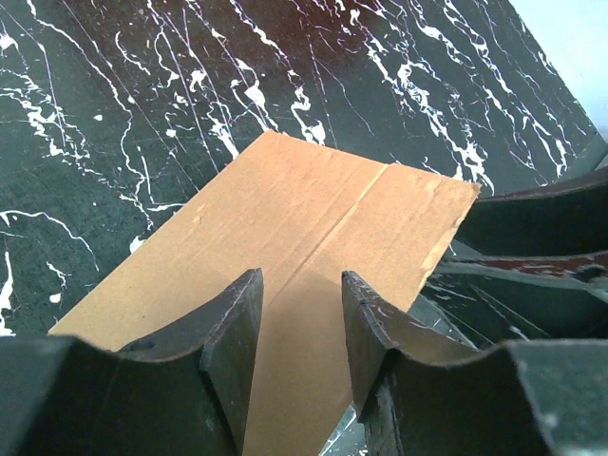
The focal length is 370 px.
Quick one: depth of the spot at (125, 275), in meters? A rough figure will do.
Roughly 0.19m.
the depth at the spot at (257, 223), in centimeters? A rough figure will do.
Roughly 19cm.
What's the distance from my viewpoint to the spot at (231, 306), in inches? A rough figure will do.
Roughly 4in.
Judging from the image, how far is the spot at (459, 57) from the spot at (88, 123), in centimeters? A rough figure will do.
Roughly 40cm.
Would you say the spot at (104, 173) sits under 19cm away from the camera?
No.
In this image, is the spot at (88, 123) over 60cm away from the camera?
No.
